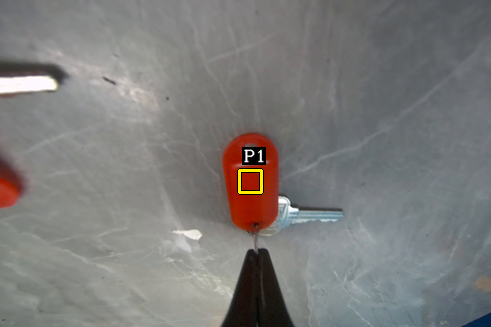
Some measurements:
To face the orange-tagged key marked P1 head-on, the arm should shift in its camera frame up.
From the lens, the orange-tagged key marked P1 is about 3 inches away.
